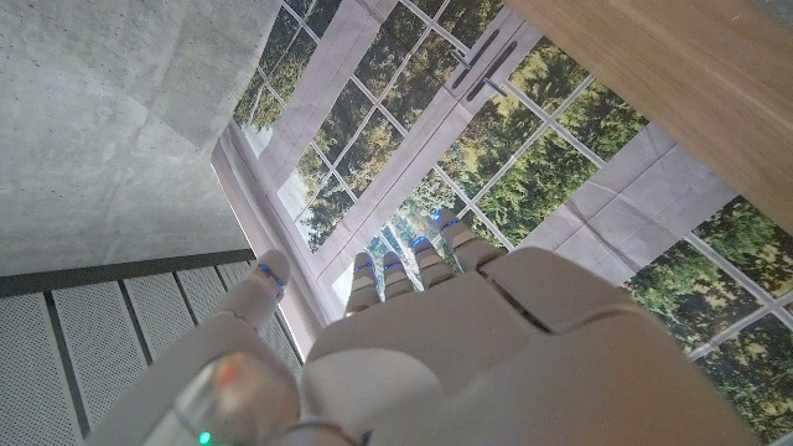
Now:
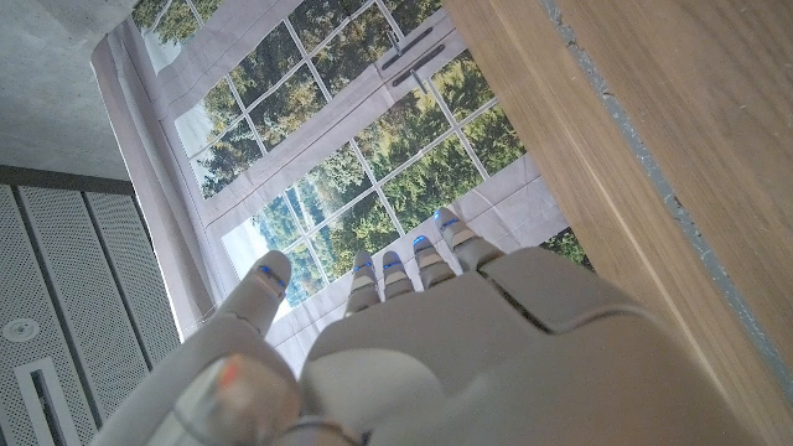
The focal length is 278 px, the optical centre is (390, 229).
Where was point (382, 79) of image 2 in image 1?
[455, 98]
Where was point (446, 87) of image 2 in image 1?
[528, 82]
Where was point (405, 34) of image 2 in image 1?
[470, 46]
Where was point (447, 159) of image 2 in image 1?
[547, 156]
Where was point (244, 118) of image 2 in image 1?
[332, 173]
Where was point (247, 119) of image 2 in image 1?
[334, 174]
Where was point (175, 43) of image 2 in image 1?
[267, 128]
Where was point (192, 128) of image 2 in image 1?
[291, 194]
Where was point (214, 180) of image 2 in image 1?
[317, 234]
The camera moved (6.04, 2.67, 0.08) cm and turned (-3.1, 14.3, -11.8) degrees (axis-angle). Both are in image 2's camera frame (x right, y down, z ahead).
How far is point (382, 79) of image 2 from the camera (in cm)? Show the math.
In image 1: (455, 98)
Lens distortion: small, but non-square pixels can throw off triangulation
Estimated depth ≈ 59.5 cm
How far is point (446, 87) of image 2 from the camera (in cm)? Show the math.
In image 1: (528, 82)
Lens distortion: small, but non-square pixels can throw off triangulation
Estimated depth ≈ 56.4 cm
